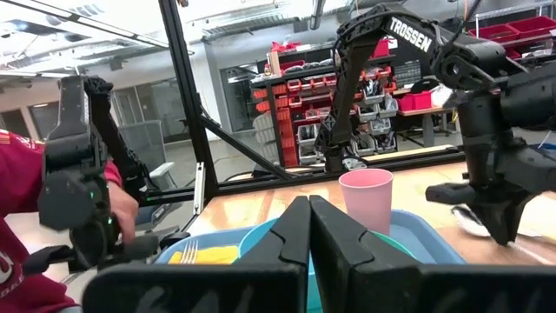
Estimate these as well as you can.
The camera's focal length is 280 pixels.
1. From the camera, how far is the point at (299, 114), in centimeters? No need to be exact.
259
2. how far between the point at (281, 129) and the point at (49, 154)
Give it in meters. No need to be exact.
2.37
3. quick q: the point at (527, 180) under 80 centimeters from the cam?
yes
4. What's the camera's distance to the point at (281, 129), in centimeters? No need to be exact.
268
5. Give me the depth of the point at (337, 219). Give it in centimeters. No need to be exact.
8
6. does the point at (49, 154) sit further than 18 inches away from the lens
no
